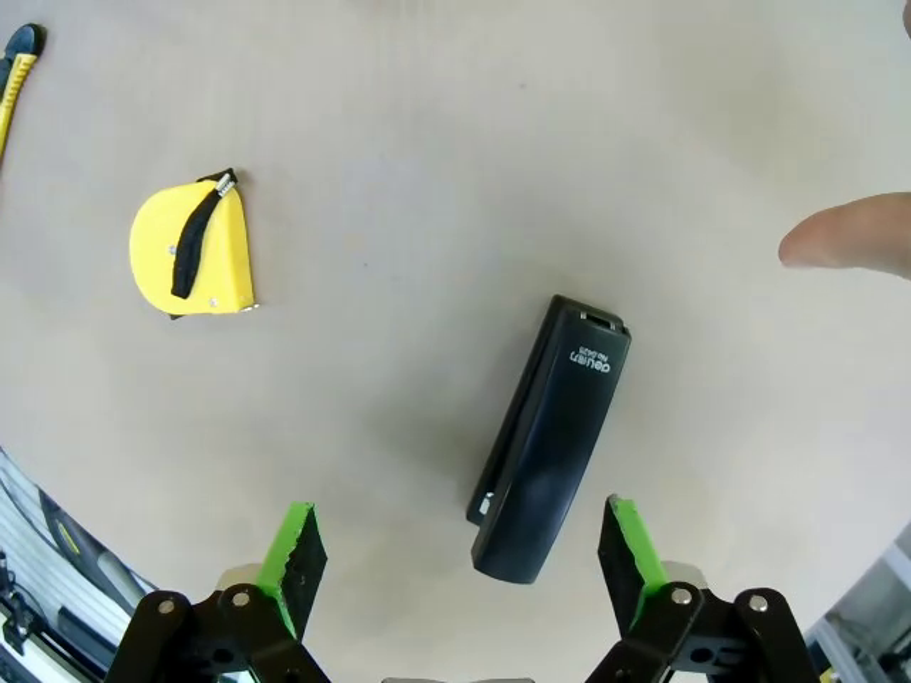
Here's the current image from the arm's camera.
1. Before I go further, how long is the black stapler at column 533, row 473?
about 116 mm
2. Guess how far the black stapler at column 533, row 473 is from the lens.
about 194 mm
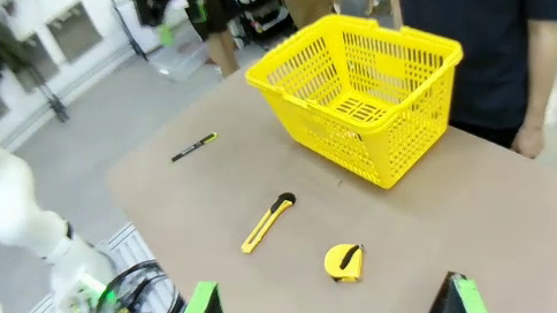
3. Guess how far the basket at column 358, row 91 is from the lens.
about 959 mm
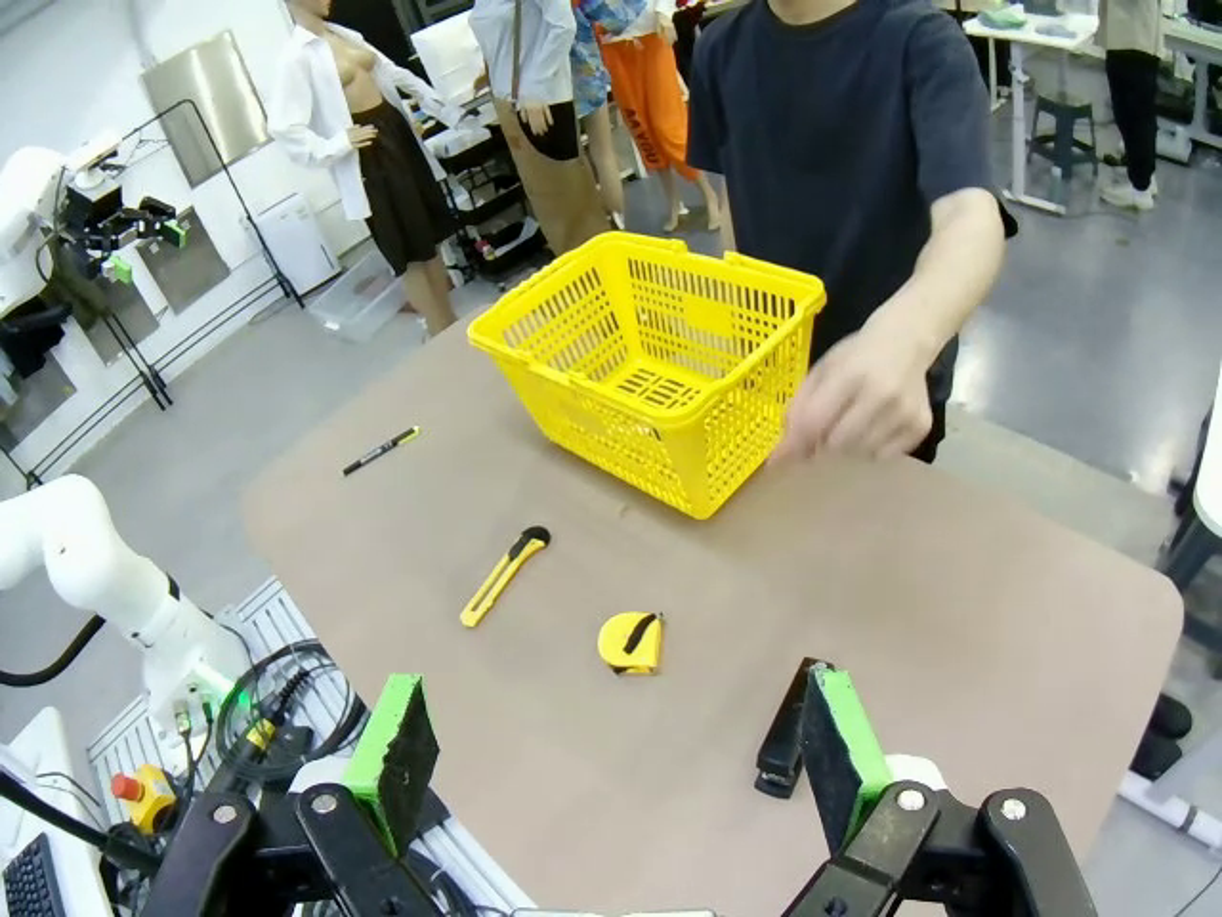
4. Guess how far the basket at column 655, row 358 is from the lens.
about 955 mm
